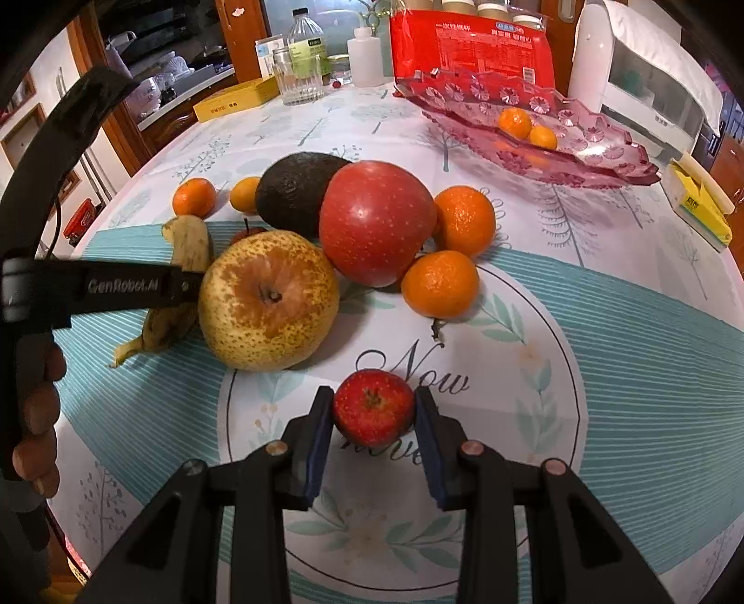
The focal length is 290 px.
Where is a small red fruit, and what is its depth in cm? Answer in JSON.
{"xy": [373, 403], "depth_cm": 10.2}
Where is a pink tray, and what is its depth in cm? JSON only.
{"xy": [463, 103], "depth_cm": 25.6}
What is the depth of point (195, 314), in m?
0.157
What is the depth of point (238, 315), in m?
0.102
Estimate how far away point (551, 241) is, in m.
0.177
